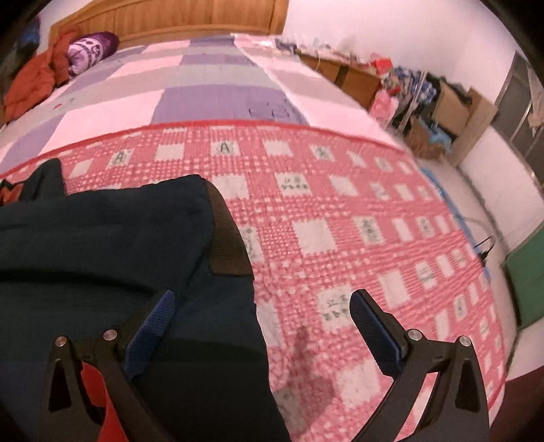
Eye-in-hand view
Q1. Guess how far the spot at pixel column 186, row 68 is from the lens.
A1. 540 millimeters

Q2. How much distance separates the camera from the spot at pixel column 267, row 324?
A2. 162 millimeters

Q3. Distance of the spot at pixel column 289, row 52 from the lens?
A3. 1021 millimeters

